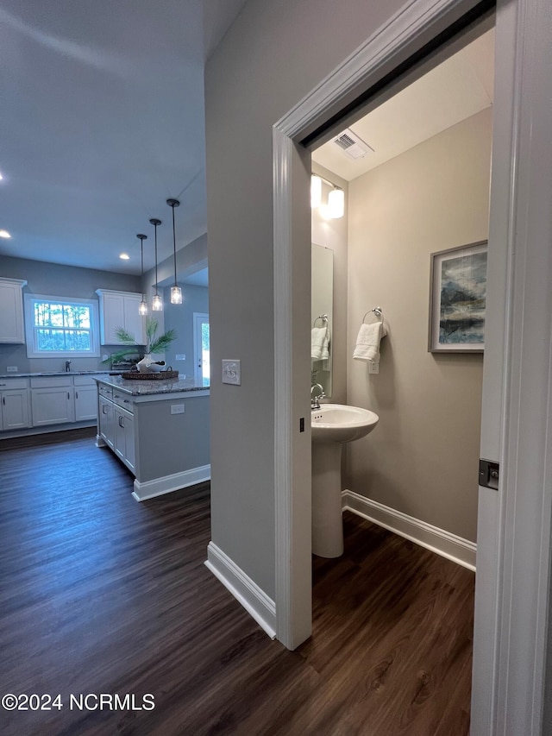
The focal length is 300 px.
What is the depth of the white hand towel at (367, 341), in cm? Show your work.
Endpoints: (380, 320), (366, 362)
Actual size ≈ 30.4 cm
Size in pixels = √((380 − 366)² + (362 − 320)²) = 44 px
Depth = focal length × actual size ÷ size in pixels = 300 × 30.4 ÷ 44 = 207.3 cm
